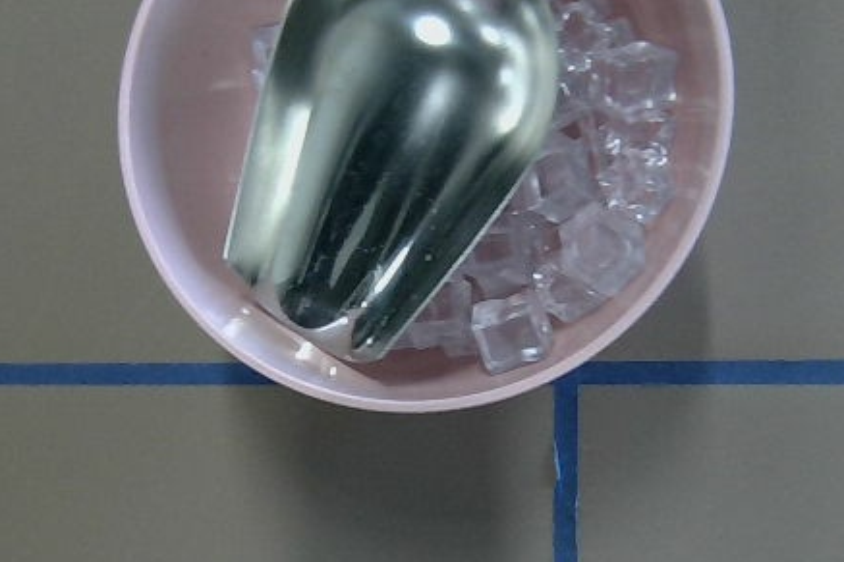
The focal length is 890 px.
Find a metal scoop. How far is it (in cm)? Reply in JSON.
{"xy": [406, 109], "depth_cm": 30.0}
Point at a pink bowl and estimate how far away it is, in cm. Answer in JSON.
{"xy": [186, 91], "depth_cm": 33.0}
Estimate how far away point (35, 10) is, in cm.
41.8
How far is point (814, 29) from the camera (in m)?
0.368
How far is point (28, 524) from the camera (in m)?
0.406
